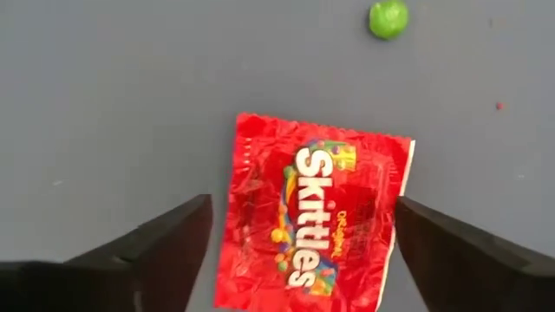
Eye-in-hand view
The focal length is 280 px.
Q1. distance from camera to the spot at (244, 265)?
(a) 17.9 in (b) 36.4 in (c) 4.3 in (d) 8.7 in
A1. (c) 4.3 in

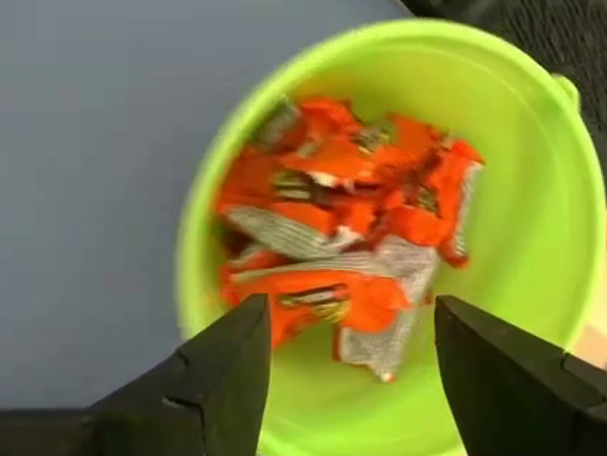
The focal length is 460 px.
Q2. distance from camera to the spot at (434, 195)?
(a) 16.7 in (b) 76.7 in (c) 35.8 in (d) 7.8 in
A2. (d) 7.8 in

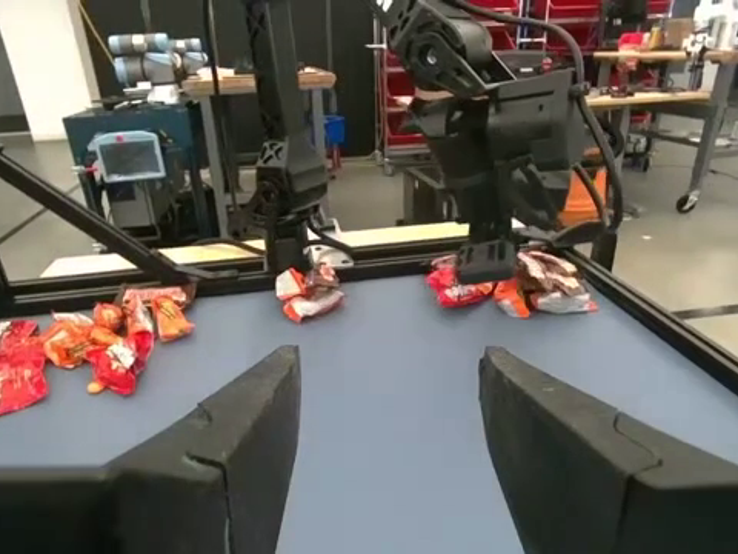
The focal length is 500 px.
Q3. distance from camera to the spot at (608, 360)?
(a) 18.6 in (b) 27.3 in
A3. (a) 18.6 in

